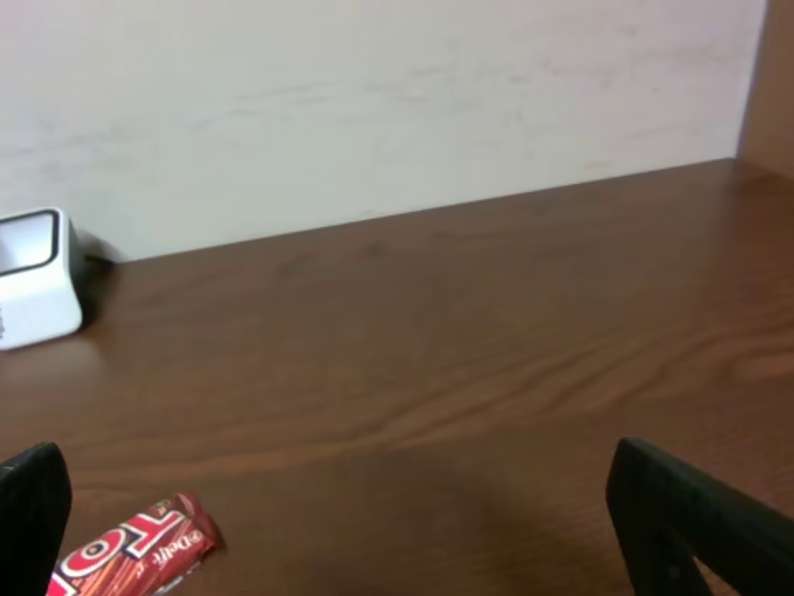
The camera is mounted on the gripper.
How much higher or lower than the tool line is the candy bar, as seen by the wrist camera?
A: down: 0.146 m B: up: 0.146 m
A

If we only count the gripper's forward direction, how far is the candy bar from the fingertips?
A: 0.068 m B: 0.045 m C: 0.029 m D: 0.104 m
D

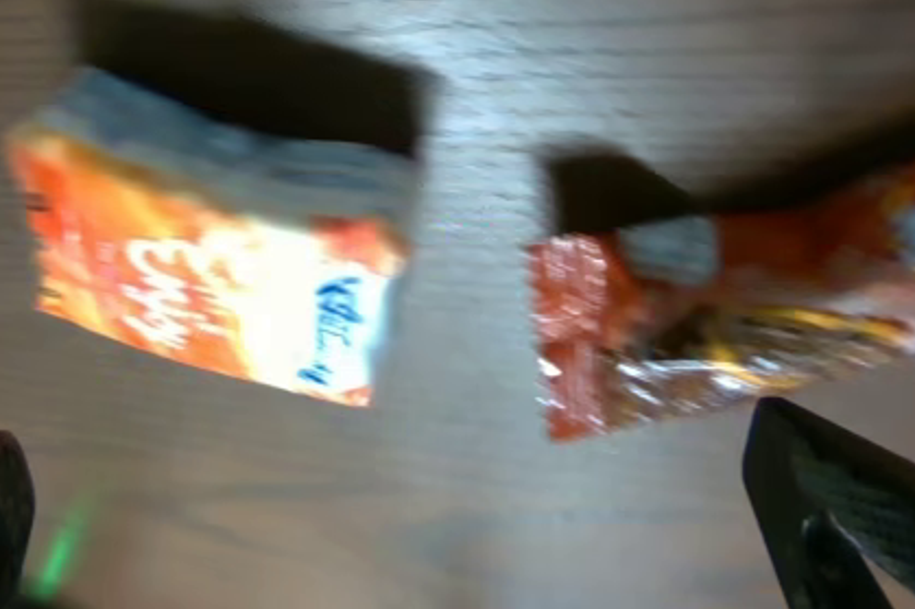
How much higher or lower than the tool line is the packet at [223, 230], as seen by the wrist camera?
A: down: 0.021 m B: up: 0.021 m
B

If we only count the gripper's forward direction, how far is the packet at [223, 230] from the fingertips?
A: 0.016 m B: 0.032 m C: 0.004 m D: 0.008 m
B

